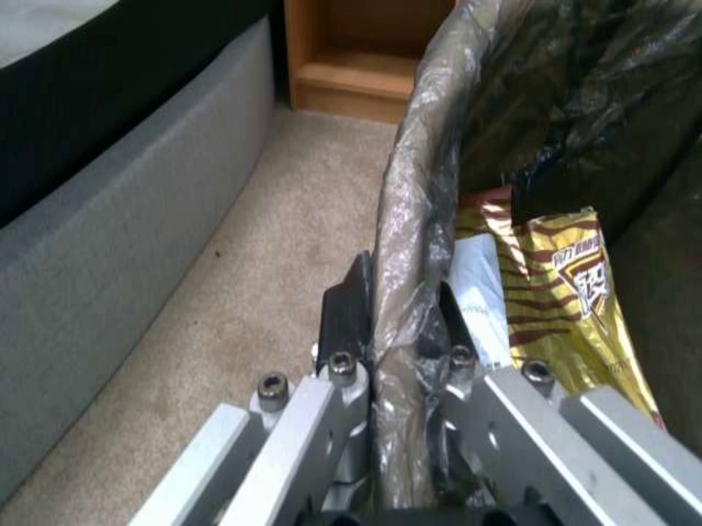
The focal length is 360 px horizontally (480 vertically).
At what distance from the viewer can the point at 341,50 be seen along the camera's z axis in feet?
3.390

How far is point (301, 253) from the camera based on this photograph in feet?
2.083

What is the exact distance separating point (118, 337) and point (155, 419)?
0.099 meters

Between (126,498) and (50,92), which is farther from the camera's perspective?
(126,498)

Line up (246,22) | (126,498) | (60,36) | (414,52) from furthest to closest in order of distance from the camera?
1. (414,52)
2. (246,22)
3. (126,498)
4. (60,36)

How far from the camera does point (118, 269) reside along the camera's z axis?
0.446 m

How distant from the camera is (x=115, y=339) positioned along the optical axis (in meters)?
0.463

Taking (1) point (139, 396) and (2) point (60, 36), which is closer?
(2) point (60, 36)

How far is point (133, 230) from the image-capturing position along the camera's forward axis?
0.456m

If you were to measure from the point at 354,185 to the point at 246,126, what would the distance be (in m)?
0.235

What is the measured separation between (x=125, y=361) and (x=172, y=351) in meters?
0.061

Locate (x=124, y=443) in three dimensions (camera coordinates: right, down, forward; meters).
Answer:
(-0.269, 0.160, 0.425)

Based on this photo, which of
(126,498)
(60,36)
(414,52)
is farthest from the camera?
(414,52)

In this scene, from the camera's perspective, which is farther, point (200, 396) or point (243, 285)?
point (243, 285)

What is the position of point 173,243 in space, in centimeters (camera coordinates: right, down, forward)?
(-26.6, -2.4, 54.0)

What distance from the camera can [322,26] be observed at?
1029mm

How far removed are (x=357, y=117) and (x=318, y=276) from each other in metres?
0.459

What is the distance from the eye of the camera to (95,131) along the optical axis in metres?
0.407

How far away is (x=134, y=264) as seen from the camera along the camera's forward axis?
1.546ft

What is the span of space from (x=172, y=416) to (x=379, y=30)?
96.5 centimetres

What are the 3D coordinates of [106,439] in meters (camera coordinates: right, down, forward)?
(-0.292, 0.157, 0.426)

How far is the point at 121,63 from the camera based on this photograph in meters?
0.408

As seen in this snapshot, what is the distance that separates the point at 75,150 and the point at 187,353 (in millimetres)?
231
